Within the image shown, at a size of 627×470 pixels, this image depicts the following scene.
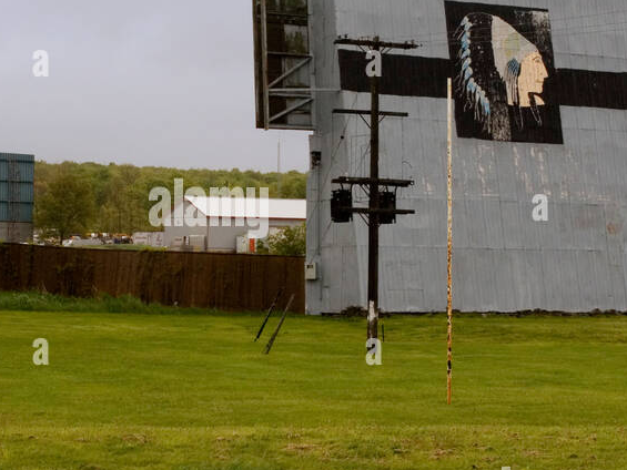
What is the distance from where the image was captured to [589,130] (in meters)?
54.4

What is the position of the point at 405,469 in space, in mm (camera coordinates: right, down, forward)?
(1091, 2797, 15074)

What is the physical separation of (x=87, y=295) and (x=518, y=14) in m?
22.6

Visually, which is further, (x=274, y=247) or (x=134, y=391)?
(x=274, y=247)

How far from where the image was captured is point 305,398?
21.7 meters

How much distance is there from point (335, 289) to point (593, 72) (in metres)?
16.0

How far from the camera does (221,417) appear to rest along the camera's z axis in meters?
19.0

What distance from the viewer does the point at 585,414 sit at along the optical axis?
66.7 feet

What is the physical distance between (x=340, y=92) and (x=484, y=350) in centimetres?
1630

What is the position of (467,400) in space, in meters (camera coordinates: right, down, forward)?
(2.63, 2.84, 21.79)

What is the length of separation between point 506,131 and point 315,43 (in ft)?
29.4

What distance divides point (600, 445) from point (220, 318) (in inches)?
1242

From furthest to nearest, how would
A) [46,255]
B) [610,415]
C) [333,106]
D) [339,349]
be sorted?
1. [46,255]
2. [333,106]
3. [339,349]
4. [610,415]

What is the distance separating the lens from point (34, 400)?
20203 mm

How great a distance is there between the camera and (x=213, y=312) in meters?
51.1

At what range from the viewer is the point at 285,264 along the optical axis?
50.5m

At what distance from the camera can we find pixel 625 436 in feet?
57.4

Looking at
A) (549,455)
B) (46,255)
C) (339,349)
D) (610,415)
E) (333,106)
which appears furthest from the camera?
(46,255)

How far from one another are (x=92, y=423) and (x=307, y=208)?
31.4 metres

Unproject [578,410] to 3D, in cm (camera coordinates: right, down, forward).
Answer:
(428, 285, 2075)

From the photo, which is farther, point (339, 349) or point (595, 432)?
point (339, 349)

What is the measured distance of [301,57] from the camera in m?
48.8
